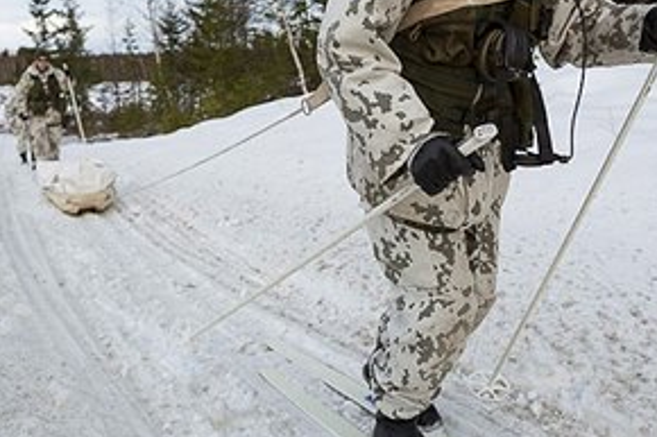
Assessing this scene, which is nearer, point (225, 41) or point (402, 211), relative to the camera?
point (402, 211)

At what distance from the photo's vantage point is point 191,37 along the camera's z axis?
68.3ft

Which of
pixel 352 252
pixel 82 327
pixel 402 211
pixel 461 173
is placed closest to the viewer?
pixel 461 173

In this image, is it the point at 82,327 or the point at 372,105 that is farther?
the point at 82,327

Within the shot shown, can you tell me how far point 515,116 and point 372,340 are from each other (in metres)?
1.82

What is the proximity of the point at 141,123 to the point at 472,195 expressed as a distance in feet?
75.8

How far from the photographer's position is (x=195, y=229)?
6206 millimetres

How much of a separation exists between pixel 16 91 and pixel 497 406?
1104 centimetres

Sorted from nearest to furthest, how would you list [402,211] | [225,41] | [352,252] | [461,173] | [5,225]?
[461,173], [402,211], [352,252], [5,225], [225,41]

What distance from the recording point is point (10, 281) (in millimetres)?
4733

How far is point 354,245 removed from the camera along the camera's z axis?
4.97 meters

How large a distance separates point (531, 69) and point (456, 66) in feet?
0.90

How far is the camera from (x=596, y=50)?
8.04ft

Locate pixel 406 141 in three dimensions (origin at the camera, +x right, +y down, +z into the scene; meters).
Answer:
(0.26, -0.26, 1.89)

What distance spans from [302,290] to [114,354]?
1324 mm

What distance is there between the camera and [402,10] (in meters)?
1.94

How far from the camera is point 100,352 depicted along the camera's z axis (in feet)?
11.9

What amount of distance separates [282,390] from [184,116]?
674 inches

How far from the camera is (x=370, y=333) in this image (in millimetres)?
3673

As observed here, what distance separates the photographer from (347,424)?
9.44 ft

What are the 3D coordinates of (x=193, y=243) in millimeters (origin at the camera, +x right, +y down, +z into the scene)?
(-1288, 212, 5757)

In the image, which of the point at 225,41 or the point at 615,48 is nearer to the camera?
the point at 615,48

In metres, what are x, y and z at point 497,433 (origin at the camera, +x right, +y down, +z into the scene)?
(0.77, 0.96, 2.76)
